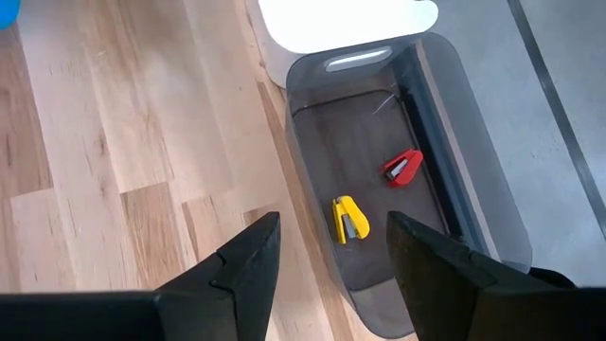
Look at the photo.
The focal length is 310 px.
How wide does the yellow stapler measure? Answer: Around 2.5 centimeters, I'd say.
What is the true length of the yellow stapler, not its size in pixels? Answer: Best guess, 3.5 centimeters.
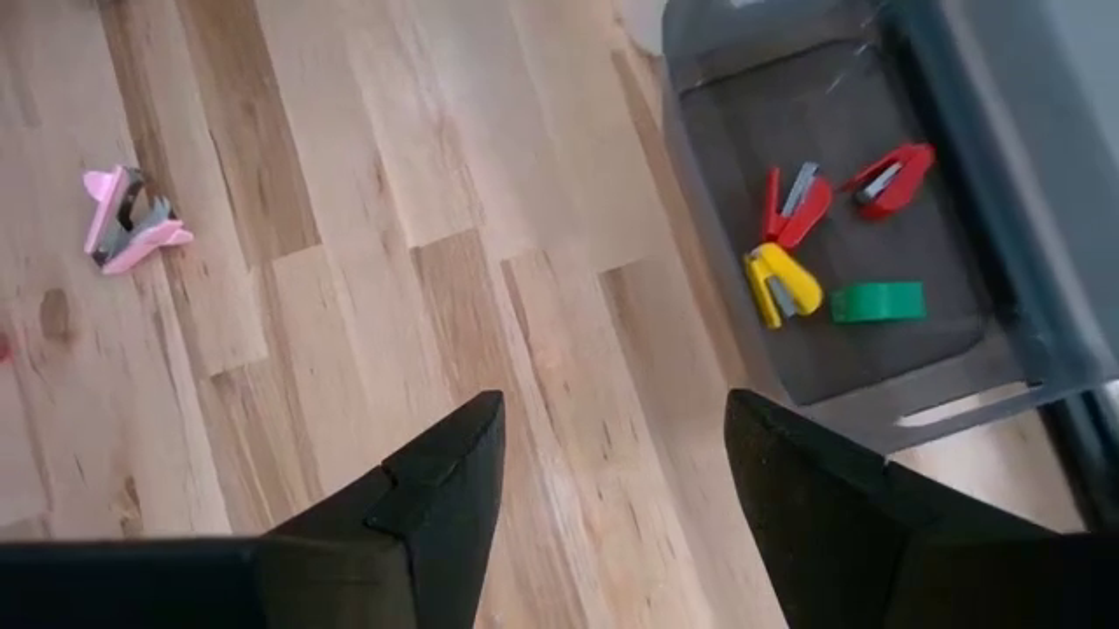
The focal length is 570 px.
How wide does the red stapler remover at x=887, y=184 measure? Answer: Around 2.4 centimeters, I'd say.
